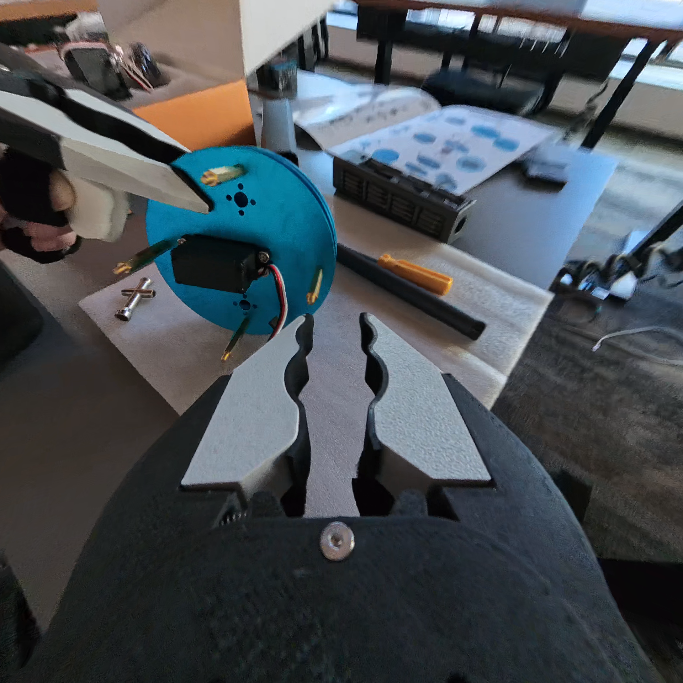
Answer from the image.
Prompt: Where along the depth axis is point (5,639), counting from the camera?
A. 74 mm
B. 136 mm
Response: B

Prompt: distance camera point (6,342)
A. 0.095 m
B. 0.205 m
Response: B

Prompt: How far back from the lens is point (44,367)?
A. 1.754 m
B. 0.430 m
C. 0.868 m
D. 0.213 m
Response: D

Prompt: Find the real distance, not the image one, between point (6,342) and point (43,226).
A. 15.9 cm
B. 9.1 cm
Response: B

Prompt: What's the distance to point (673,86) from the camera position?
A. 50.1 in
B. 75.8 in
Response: B

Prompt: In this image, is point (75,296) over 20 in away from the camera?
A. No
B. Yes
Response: A

